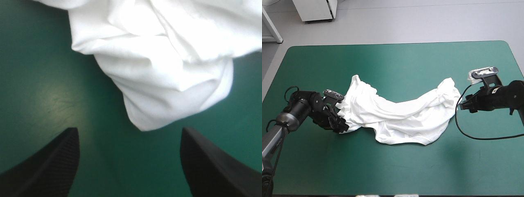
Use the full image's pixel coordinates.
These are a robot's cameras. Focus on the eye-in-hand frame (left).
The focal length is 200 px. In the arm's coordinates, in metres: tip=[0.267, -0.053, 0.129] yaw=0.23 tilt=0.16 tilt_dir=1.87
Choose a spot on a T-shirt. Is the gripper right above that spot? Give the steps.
T-shirt: pixel (163, 82)
Where the gripper would land: (131, 124)
Offset right in the image ≈ 0.019 m
Offset up in the image ≈ 0.034 m
Image right, in the arm's axes = (cos(yaw), sin(yaw)) = (cos(0.23), sin(0.23)) = (0.974, 0.228)
Image up, in the arm's axes = (-sin(yaw), cos(yaw)) = (-0.228, 0.974)
Move = offset right * image right + offset up * image up = 0.019 * (0.974, 0.228) + 0.034 * (-0.228, 0.974) = (0.011, 0.037) m
New position = tip + move = (0.267, -0.053) + (0.011, 0.037) = (0.278, -0.016) m
Distance to move = sqrt(0.011^2 + 0.037^2) = 0.039 m
Lined up (within 0.02 m)? 0.039 >= 0.02, so no
